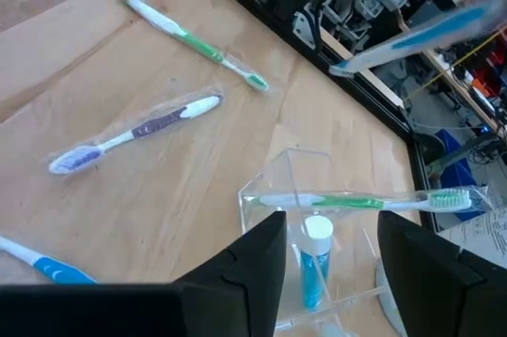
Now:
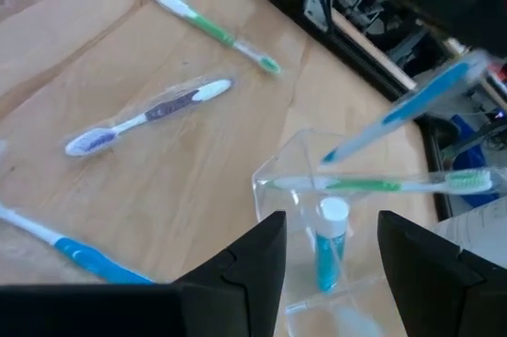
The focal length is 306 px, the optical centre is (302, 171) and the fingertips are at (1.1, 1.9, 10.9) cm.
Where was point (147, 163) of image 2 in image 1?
[132, 181]
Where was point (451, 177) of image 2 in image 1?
[432, 196]
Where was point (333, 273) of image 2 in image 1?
[318, 291]
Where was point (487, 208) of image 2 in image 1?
[469, 225]
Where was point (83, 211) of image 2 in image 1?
[64, 230]
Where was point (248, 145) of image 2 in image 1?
[235, 161]
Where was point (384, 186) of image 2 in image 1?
[368, 203]
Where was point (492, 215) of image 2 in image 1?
[473, 231]
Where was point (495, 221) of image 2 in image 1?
[476, 237]
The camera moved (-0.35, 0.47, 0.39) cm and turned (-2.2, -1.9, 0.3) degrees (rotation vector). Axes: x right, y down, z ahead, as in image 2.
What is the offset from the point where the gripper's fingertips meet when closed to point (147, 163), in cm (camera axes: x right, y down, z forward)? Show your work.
Same point in image 1: (132, 181)
Lens distortion: small
Corrected for the turn = (132, 181) rotated by (2.2, 1.9, -0.3) degrees = (145, 170)
Disparity in y = 170 - 163 = 7 px, too small to triangulate
Estimated depth ≈ 22.9 cm
Right of the camera = (x - centre x) * depth / focal length = (147 - 302) * 22.9 / 306 = -11.6 cm
Down from the camera = (y - centre y) * depth / focal length = (163 - 171) * 22.9 / 306 = -0.6 cm
Offset = (right, down, depth) - fingertips = (-11.6, -0.6, 22.9) - (1.1, 1.9, 10.9) = (-12.7, -2.5, 12.0) cm
Between the fingers? no
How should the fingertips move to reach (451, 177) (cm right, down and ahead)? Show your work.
Same point in image 1: (432, 196)
Lens distortion: small
Corrected for the turn = (432, 196) rotated by (2.2, 1.9, -0.3) degrees = (444, 184)
Disparity in x = 444 - 451 = -7 px, too small to triangulate
Estimated depth ≈ 22.5 cm
Right of the camera = (x - centre x) * depth / focal length = (451 - 302) * 22.5 / 306 = 11.0 cm
Down from the camera = (y - centre y) * depth / focal length = (177 - 171) * 22.5 / 306 = 0.4 cm
Offset = (right, down, depth) - fingertips = (11.0, 0.4, 22.5) - (1.1, 1.9, 10.9) = (9.9, -1.5, 11.6) cm
Between the fingers? no
